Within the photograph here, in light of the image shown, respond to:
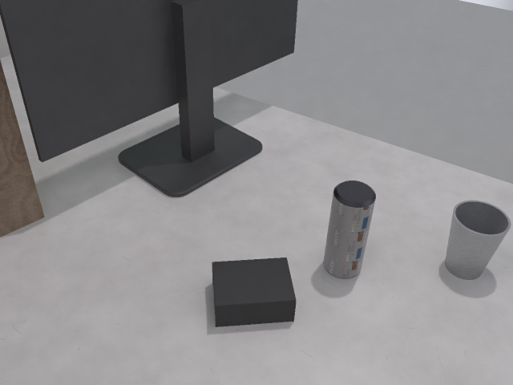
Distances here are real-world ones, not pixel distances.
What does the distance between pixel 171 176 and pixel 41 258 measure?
24.5cm

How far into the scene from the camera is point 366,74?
341.2 cm

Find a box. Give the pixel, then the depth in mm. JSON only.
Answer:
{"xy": [252, 292], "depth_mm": 658}

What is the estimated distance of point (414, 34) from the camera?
3984 mm

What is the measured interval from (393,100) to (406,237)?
2489mm

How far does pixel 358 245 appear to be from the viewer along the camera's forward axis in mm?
694

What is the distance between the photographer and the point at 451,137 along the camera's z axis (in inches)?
111.83

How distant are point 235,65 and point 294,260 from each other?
376 millimetres

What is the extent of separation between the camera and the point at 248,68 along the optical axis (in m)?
0.969

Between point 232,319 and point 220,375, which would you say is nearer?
point 220,375

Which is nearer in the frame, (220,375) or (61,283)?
(220,375)

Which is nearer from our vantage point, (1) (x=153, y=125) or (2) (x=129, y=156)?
(2) (x=129, y=156)

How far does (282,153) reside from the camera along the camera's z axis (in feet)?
3.197

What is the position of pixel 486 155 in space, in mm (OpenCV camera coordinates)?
(1164, -188, 2715)

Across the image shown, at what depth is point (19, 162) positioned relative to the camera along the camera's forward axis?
746 millimetres

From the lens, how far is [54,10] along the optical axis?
65.2 cm

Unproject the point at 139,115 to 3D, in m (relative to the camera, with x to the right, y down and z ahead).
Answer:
(-0.180, -0.119, 0.828)

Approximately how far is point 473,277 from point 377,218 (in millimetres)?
166

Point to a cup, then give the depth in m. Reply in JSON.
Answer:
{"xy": [470, 244], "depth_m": 0.693}
